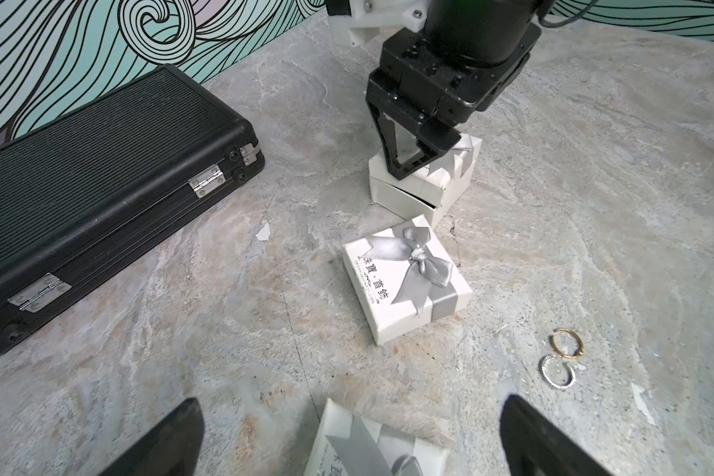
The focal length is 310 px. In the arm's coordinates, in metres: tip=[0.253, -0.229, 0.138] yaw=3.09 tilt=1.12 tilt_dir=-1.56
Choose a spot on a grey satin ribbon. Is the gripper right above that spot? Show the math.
Grey satin ribbon: pixel (375, 459)
Going straight down, the gripper lands at: (374, 437)
Gap right in the image ≈ 0.000 m
Gap up in the image ≈ -0.010 m
Image right, in the arm's axes = (cos(yaw), sin(yaw)) = (cos(3.09), sin(3.09)) = (-0.999, 0.052)
Image up, in the arm's axes = (-sin(yaw), cos(yaw)) = (-0.052, -0.999)
Move = gap right * image right + gap up * image up = 0.000 * (-0.999, 0.052) + (-0.010) * (-0.052, -0.999) = (0.001, 0.010) m
Goal = tip + move = (0.253, -0.229) + (0.001, 0.010) = (0.254, -0.219) m
Distance to move = sqrt(0.001^2 + 0.010^2) = 0.010 m
Lined up (within 0.02 m)? 0.010 < 0.02, so yes
